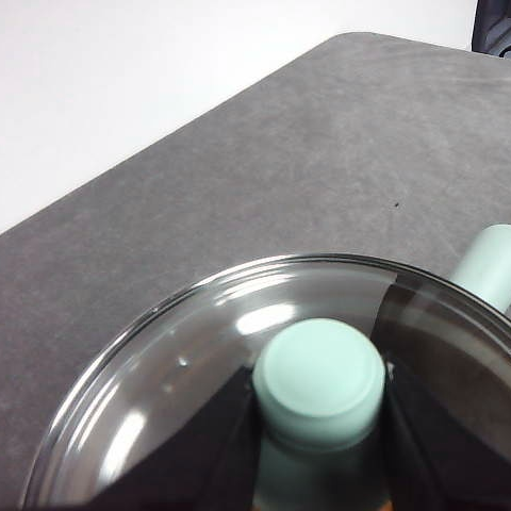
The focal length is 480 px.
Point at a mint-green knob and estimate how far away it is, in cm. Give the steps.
Pixel: (319, 372)
Endpoints: (318, 318), (318, 450)
Size in pixels = 450 − 318 = 132 px
True size ≈ 3.0 cm
Distance from the camera = focal length × true size / size in pixels = 480 × 3.0 / 132 = 10.9 cm
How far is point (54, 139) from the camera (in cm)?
45.9
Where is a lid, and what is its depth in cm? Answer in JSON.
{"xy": [161, 369], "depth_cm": 16.9}
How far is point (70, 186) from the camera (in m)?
0.49
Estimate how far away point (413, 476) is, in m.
0.08
